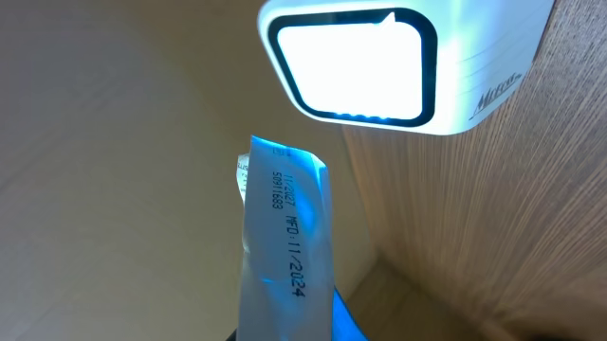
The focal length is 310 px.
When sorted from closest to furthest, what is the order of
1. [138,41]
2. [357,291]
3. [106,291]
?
[138,41]
[106,291]
[357,291]

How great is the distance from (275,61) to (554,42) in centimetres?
14.9

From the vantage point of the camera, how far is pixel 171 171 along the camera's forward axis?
0.833 ft

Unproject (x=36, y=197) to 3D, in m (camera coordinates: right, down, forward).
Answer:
(-0.165, 0.018, 0.190)

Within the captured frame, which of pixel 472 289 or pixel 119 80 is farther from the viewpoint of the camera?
pixel 472 289

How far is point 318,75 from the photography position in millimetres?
179

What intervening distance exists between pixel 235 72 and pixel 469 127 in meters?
0.178

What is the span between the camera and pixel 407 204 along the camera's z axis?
1.480ft

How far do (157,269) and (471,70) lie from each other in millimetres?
298

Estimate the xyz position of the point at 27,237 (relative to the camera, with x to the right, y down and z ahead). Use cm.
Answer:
(-17.6, 4.4, 19.6)

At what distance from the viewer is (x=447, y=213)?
38.5 cm

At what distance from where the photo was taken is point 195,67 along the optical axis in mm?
227

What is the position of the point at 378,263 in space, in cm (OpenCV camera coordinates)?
(22.3, 27.0, 87.5)

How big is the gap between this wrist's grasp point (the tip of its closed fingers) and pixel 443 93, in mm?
115

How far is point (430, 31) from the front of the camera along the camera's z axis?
127 millimetres

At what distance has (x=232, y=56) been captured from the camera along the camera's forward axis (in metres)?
0.244

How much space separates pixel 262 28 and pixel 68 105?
0.124 meters

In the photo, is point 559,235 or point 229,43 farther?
point 559,235

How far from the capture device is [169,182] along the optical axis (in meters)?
0.256

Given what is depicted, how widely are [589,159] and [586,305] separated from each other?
225 mm

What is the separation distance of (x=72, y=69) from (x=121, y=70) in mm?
26

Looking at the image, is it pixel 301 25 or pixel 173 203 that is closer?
pixel 301 25

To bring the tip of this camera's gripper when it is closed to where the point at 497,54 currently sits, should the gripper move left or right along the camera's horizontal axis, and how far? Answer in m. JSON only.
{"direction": "right", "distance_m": 0.091}

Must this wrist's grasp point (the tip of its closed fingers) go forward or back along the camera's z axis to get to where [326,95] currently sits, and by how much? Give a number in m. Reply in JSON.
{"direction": "forward", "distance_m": 0.096}

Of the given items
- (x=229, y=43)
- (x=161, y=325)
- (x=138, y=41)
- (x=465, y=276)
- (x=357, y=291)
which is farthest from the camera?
(x=357, y=291)

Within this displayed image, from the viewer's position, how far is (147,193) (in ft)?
0.809

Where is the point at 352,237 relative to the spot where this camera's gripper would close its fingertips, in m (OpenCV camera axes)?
(0.108, 0.107, 0.547)
